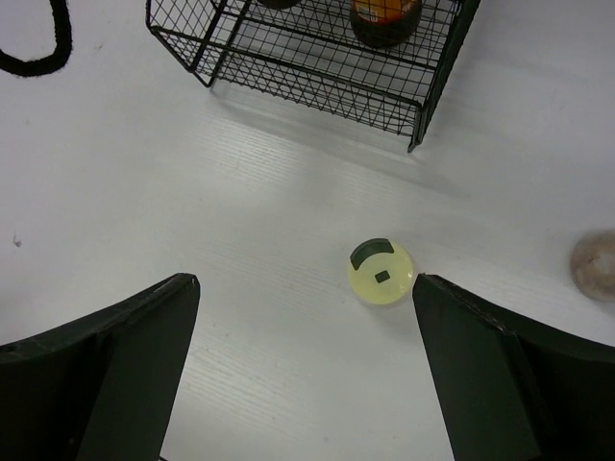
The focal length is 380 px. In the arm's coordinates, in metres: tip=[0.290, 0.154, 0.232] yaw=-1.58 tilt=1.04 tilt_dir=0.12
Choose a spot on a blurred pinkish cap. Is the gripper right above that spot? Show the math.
Blurred pinkish cap: pixel (595, 265)
Where the gripper would land: (359, 288)
Error right in the picture ~ 0.205 m
Error up in the picture ~ 0.018 m
Picture right, in the arm's axes = (cos(yaw), sin(yaw)) = (cos(-1.58), sin(-1.58)) = (-0.009, -1.000)
Picture up, in the arm's axes = (-sin(yaw), cos(yaw)) = (1.000, -0.009)
Move = error right * picture right + error up * picture up = 0.205 * (-0.009, -1.000) + 0.018 * (1.000, -0.009) = (0.016, -0.205) m
Target = tip + move = (0.290, 0.154) + (0.016, -0.205) = (0.306, -0.051) m
Length of the move = sqrt(0.016**2 + (-0.205)**2) = 0.206 m
Lined up (within 0.02 m)? 0.206 >= 0.02, so no
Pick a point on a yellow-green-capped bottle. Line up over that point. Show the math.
Yellow-green-capped bottle: pixel (381, 274)
Where the gripper would land: (359, 288)
Error right in the picture ~ 0.026 m
Error up in the picture ~ 0.008 m
Picture right, in the arm's axes = (cos(yaw), sin(yaw)) = (cos(-1.58), sin(-1.58)) = (-0.009, -1.000)
Picture up, in the arm's axes = (-sin(yaw), cos(yaw)) = (1.000, -0.009)
Move = error right * picture right + error up * picture up = 0.026 * (-0.009, -1.000) + 0.008 * (1.000, -0.009) = (0.008, -0.026) m
Target = tip + move = (0.290, 0.154) + (0.008, -0.026) = (0.298, 0.128) m
Length of the move = sqrt(0.008**2 + (-0.026)**2) = 0.027 m
Lined up before the move (within 0.02 m)? 0.027 >= 0.02, so no
